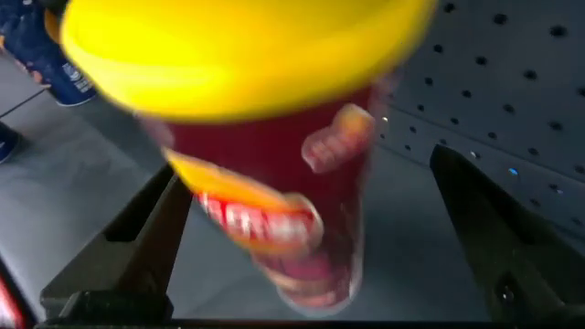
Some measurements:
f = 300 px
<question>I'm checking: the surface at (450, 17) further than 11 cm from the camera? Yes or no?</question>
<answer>yes</answer>
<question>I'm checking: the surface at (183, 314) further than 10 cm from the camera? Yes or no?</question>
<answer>yes</answer>
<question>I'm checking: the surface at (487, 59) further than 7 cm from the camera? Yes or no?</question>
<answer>yes</answer>
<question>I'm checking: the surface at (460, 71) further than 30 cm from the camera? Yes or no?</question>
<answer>no</answer>
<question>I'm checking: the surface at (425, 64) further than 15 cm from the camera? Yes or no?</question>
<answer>yes</answer>
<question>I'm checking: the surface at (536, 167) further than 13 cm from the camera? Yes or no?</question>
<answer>yes</answer>
